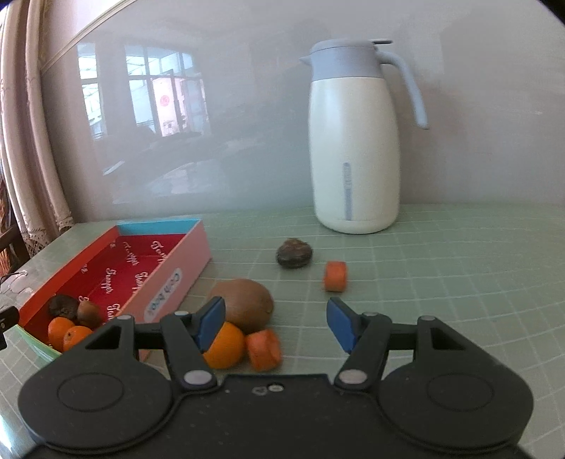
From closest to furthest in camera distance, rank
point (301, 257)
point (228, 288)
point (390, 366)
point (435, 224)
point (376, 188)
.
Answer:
1. point (390, 366)
2. point (228, 288)
3. point (301, 257)
4. point (376, 188)
5. point (435, 224)

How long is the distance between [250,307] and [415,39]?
0.476m

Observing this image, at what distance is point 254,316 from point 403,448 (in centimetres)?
18.3

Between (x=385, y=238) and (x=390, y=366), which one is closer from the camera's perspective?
(x=390, y=366)

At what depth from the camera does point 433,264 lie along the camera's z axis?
0.890ft

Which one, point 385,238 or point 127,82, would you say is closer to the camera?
point 385,238

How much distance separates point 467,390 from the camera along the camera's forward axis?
43 mm

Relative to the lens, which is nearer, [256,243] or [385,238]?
[385,238]

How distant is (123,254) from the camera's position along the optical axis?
37.9cm

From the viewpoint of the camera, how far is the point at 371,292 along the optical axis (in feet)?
0.831

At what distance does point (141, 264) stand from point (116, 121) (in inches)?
15.10

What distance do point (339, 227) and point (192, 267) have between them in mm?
201

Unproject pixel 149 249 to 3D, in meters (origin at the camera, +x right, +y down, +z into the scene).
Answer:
(-0.198, 0.014, 0.375)

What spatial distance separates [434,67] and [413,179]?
8.35 inches

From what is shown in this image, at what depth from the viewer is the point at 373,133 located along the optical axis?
293 millimetres

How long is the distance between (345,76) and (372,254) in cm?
22.5

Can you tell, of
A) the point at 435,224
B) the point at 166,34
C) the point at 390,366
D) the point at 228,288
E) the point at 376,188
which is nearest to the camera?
the point at 390,366

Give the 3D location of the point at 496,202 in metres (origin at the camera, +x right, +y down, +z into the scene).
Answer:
(0.433, -0.075, 0.383)

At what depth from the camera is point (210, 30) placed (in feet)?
1.193

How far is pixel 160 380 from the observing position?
0.052 meters

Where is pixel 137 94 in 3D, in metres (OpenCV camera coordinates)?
(-0.304, -0.319, 0.452)

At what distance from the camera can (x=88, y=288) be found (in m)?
0.302

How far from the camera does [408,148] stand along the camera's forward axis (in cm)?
39.6
